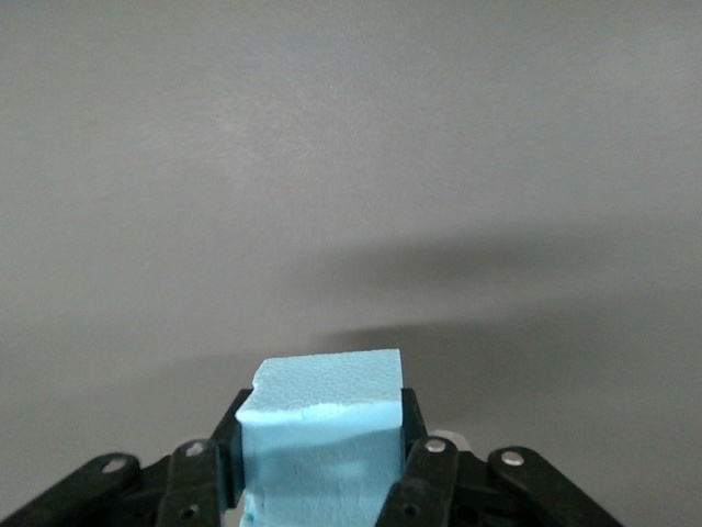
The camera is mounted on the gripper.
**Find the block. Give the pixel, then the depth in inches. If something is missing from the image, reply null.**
column 326, row 379, 6 in

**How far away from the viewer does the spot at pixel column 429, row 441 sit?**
Approximately 5 in

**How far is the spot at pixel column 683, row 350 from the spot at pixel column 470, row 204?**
Approximately 7 in

